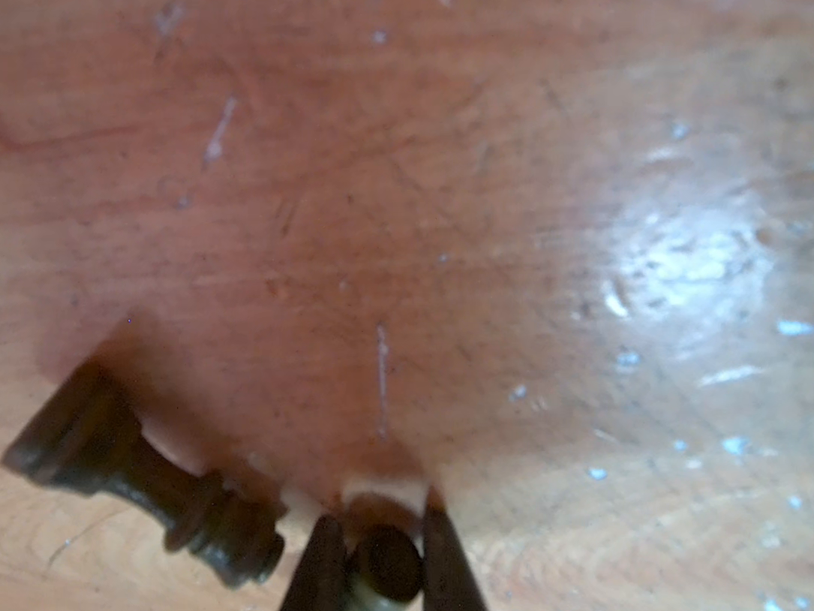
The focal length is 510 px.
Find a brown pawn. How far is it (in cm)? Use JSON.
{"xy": [79, 447], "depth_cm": 7.8}
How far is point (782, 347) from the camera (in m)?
0.07
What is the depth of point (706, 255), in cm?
6.4
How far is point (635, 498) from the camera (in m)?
0.09
